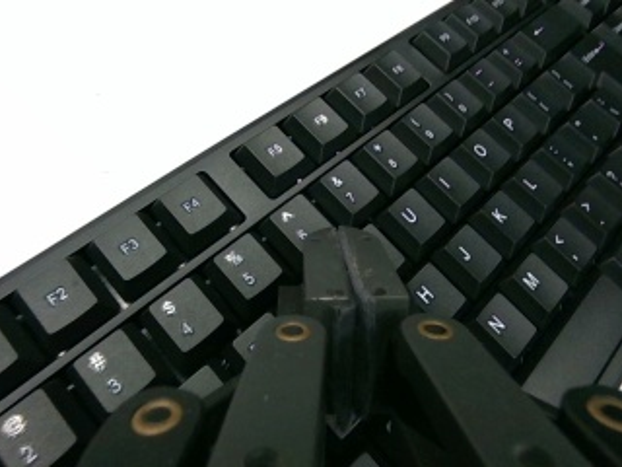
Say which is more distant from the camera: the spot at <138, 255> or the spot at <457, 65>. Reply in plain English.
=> Between the spot at <457, 65> and the spot at <138, 255>, the one that lies farther from the camera is the spot at <457, 65>.
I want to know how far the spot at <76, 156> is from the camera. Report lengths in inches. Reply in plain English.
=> Relative to the camera, the spot at <76, 156> sits at a depth of 5.3 in.
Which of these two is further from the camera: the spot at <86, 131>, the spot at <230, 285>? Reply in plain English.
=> Measured from the camera, the farther of the spot at <86, 131> and the spot at <230, 285> is the spot at <86, 131>.
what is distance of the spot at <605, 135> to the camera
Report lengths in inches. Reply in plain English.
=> The spot at <605, 135> is at a depth of 6.0 in.
